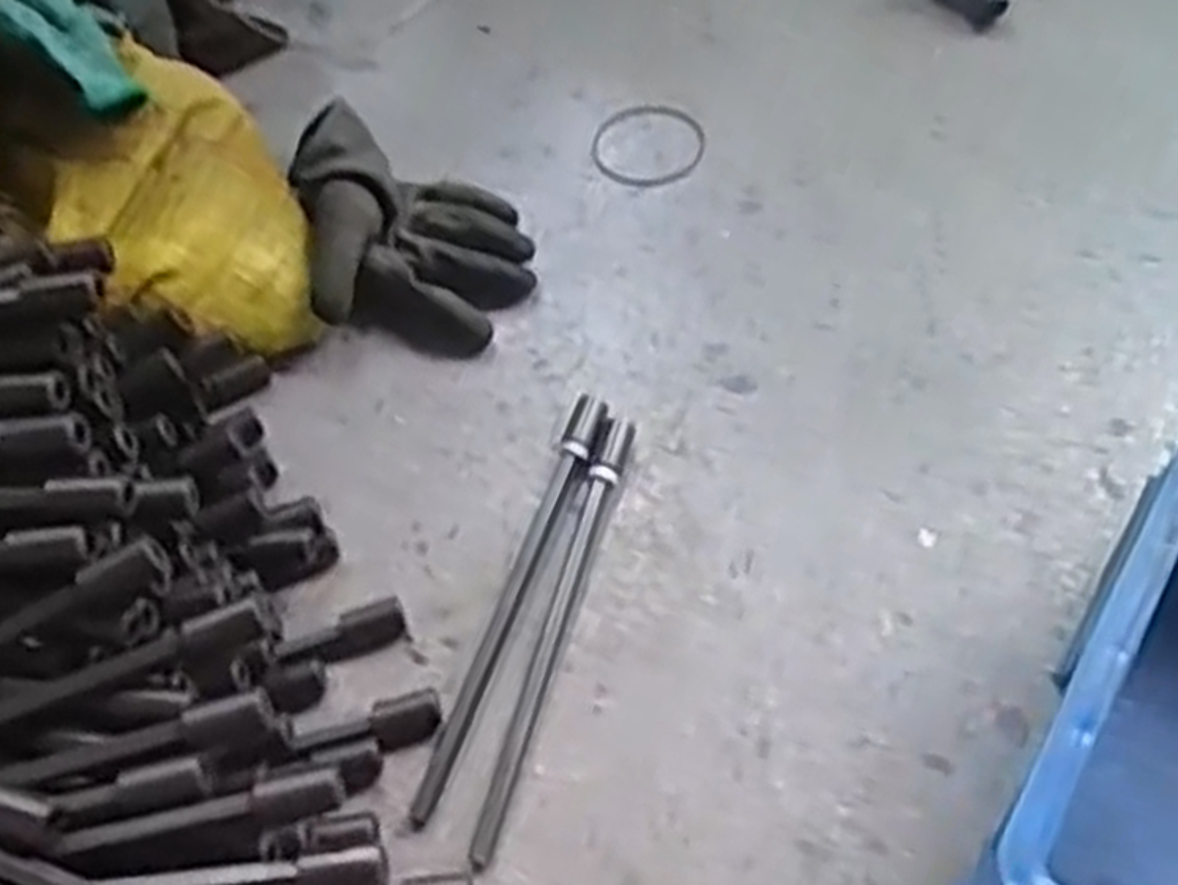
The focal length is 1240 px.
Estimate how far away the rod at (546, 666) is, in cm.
60.0
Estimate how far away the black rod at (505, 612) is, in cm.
60.7
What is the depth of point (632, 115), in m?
0.791
